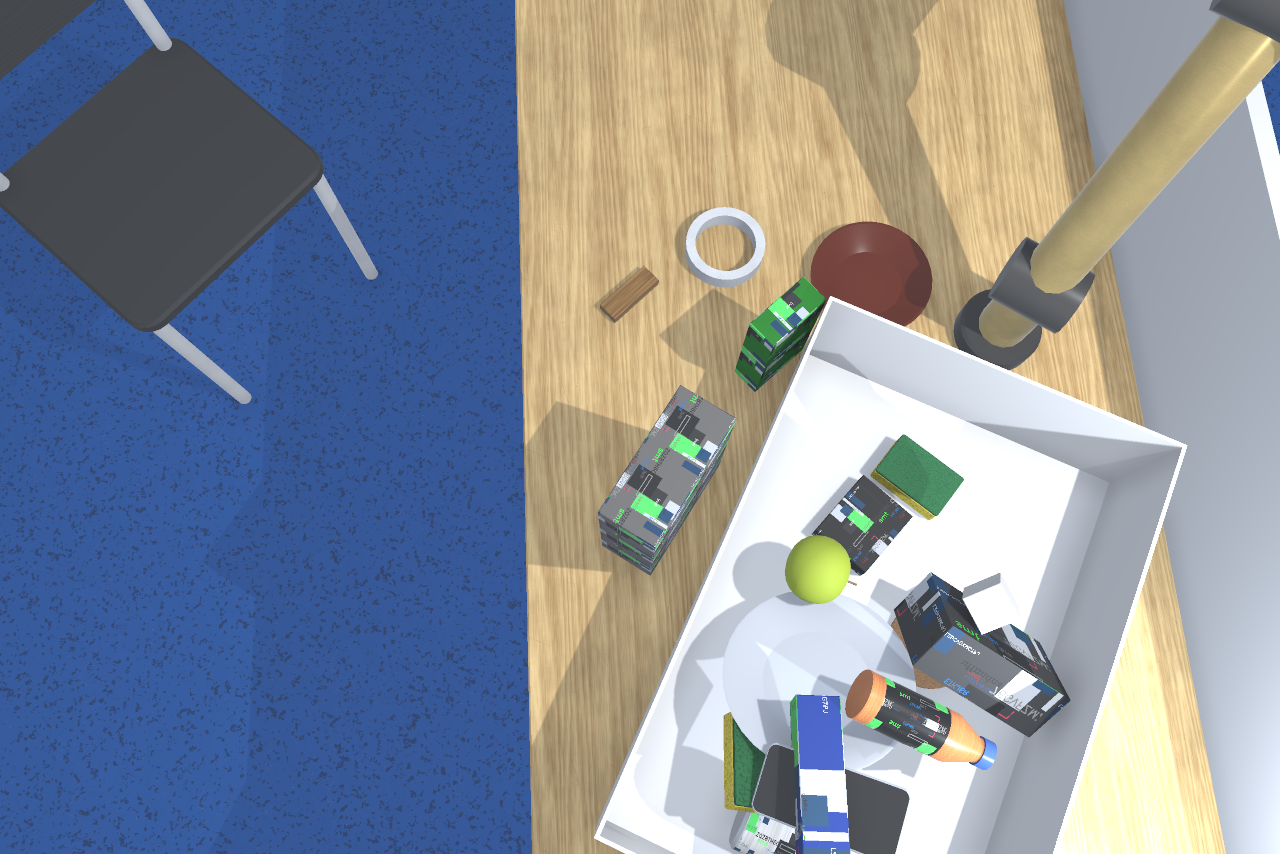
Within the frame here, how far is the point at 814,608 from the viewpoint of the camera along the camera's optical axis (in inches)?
44.42

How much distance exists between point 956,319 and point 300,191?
3.822ft

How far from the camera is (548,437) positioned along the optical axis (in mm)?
1236

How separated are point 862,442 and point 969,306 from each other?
0.701 feet

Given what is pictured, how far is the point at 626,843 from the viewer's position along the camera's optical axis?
3.261 feet

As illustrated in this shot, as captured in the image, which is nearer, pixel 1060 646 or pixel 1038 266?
pixel 1038 266

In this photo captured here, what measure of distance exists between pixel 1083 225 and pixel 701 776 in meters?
0.700

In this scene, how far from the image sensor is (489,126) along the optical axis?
2.366 m

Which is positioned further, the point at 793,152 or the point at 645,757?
the point at 793,152

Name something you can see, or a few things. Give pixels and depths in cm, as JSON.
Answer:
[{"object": "bottle", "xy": [916, 721], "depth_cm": 99.8}, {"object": "sponge", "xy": [917, 477], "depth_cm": 119.1}]

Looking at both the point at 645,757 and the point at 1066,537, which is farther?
the point at 1066,537

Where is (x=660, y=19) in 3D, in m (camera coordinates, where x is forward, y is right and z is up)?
(1.397, 0.028, 0.555)

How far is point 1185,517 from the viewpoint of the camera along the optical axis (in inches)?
46.02

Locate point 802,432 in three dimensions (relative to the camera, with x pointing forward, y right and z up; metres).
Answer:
(1.239, 0.196, -0.007)

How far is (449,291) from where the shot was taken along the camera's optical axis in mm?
2254

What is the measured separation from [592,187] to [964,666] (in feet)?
2.412

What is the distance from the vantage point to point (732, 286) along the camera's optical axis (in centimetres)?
129.1

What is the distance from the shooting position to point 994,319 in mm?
1199
